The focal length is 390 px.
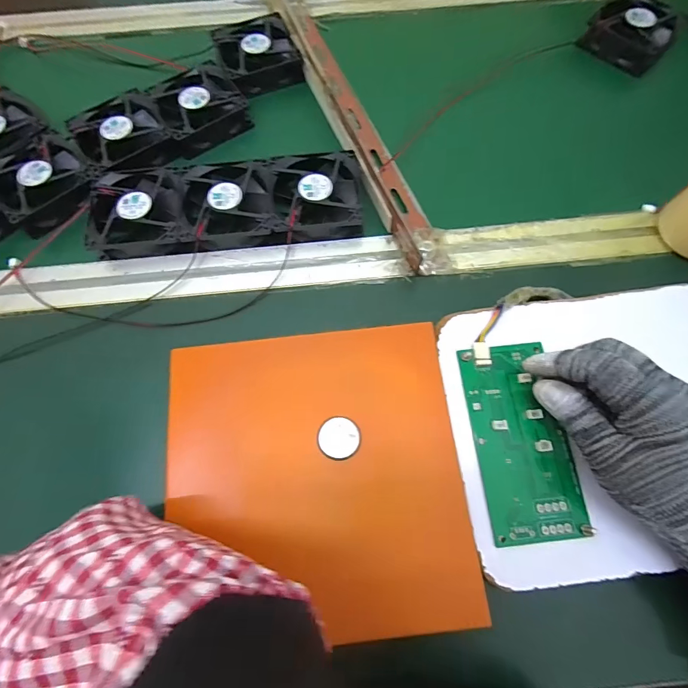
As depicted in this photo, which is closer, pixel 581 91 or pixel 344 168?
pixel 344 168

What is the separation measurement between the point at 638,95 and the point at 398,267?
0.35 metres

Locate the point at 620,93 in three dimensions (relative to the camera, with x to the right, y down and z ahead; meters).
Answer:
(0.305, -0.277, 0.433)

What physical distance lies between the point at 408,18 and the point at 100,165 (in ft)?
1.33

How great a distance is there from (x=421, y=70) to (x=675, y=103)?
0.29 m

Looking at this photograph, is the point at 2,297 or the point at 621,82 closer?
the point at 2,297

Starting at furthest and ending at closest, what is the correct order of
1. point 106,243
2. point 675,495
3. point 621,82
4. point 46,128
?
point 621,82
point 46,128
point 106,243
point 675,495

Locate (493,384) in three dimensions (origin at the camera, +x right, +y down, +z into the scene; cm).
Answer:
(11.0, 3.0, 28.8)

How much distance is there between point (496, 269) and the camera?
343 millimetres

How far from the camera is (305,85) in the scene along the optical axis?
421 mm

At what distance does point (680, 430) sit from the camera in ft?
0.68

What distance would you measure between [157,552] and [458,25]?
0.61m

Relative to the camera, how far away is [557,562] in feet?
0.84

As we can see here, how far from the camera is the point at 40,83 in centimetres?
44.0

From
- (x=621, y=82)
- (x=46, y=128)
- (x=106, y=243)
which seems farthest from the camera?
(x=621, y=82)

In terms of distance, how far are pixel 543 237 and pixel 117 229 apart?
0.38 metres

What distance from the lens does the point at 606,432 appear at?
0.24 metres

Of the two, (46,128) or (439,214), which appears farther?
(439,214)

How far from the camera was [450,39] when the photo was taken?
0.49 m

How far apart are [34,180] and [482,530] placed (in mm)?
469

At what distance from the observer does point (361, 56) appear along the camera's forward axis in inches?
19.97

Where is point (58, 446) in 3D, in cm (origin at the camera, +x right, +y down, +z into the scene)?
(-33.0, 11.8, 45.2)

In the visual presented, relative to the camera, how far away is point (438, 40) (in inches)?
19.47
